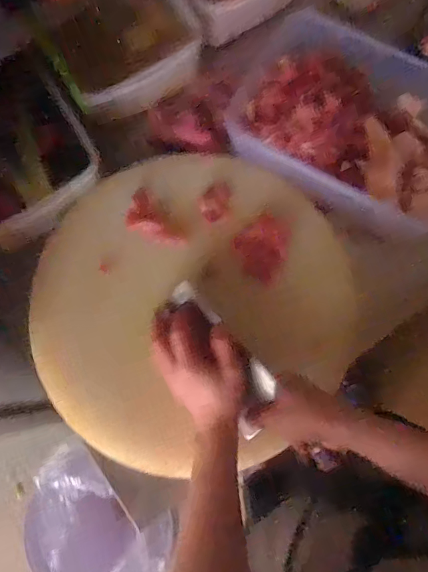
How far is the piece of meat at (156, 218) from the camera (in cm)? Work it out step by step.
Endpoints: (134, 193), (183, 241)
True size ≈ 10.1 cm
Size in the image = sqrt((183 - 134)^2 + (241 - 193)^2) = 69 px
Focal length ≈ 430 px
Distance from the camera = focal length * true size / size in the image = 430 * 10.1 / 69 = 62.9 cm
